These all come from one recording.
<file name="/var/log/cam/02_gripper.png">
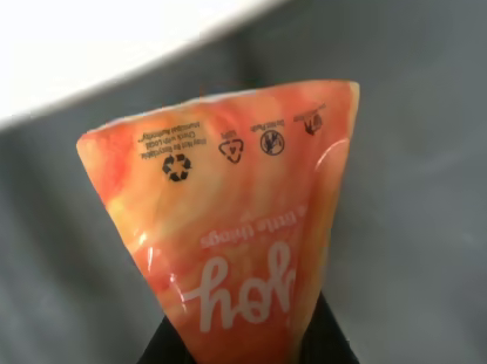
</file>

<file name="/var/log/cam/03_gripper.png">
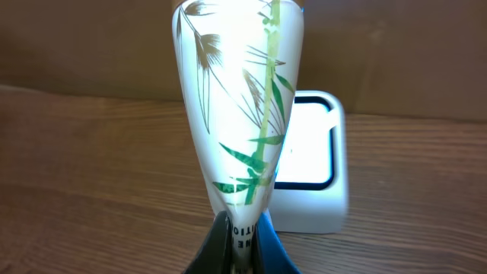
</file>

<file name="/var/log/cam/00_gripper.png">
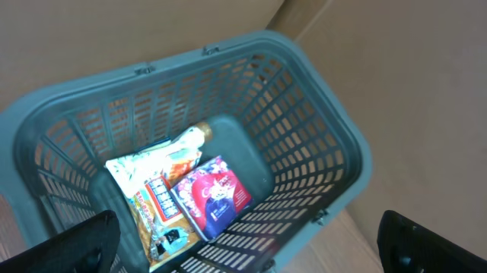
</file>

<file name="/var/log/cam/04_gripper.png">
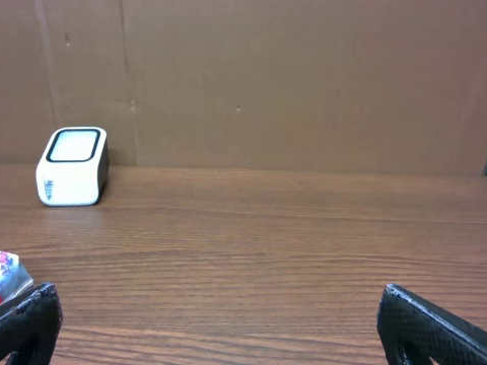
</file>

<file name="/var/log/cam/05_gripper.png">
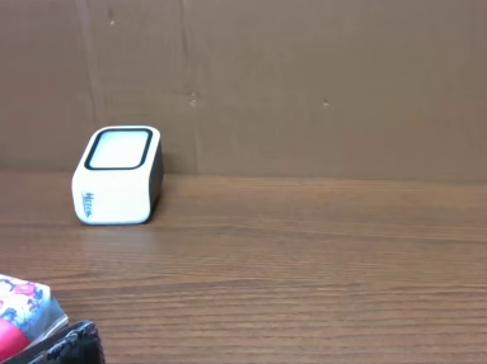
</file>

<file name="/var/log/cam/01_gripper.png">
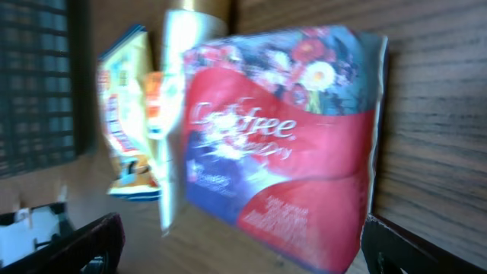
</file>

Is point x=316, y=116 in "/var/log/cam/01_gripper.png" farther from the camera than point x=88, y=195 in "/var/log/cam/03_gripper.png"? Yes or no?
no
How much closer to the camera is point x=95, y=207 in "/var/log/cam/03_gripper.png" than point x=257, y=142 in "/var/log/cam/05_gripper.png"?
32.3 cm
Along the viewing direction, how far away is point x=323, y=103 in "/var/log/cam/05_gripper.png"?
approx. 58.9 cm
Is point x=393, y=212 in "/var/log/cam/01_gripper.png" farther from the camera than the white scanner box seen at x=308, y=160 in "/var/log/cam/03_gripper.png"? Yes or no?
no
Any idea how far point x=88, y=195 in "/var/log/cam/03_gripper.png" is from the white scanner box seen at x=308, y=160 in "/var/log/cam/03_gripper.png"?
approx. 28.3 cm
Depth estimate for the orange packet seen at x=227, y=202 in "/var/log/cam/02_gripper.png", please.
approx. 6.6 cm
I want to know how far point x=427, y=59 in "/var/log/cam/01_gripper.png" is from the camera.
approx. 12.6 cm
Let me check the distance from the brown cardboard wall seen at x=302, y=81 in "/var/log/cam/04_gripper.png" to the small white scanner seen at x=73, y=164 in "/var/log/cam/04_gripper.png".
approx. 39.9 cm
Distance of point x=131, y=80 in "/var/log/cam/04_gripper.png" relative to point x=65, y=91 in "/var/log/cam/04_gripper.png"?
approx. 12.5 cm
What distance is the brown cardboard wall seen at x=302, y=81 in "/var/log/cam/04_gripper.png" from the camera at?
approx. 58.1 cm
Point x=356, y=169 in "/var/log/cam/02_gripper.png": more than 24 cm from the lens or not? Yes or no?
no
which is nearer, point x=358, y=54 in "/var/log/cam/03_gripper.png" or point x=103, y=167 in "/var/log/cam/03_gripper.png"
point x=358, y=54 in "/var/log/cam/03_gripper.png"
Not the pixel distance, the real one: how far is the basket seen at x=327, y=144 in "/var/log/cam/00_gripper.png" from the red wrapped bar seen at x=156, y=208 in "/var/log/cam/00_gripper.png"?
approx. 33.1 cm
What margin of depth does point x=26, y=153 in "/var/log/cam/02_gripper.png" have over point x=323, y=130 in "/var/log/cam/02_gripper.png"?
approx. 5.4 cm
